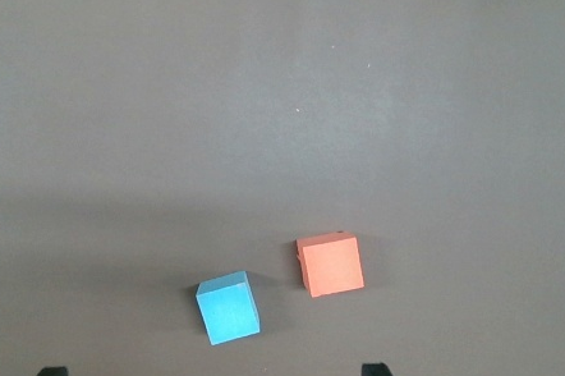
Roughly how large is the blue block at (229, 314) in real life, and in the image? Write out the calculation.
Real size ≈ 7.0 cm
Opposite edges: (219, 278), (236, 337)
Size in pixels = √((236 − 219)² + (337 − 278)²) = 61 px
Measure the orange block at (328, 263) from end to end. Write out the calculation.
Real size ≈ 6.7 cm
Opposite edges: (301, 268), (359, 258)
Size in pixels = √((359 − 301)² + (268 − 258)²) = 59 px
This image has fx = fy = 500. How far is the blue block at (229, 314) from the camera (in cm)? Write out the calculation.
Distance = focal length × real size / size in pixels = 500 × 7.0 / 61 = 57.4 cm
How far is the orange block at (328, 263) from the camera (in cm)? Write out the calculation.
Distance = focal length × real size / size in pixels = 500 × 6.7 / 59 = 56.8 cm
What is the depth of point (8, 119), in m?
0.597
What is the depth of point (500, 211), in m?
0.616
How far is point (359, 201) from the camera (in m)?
0.613
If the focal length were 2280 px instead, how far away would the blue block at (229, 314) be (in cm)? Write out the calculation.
Distance = focal length × real size / size in pixels = 2280 × 7.0 / 61 = 261.6 cm
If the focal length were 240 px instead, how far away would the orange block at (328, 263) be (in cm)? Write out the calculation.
Distance = focal length × real size / size in pixels = 240 × 6.7 / 59 = 27.3 cm
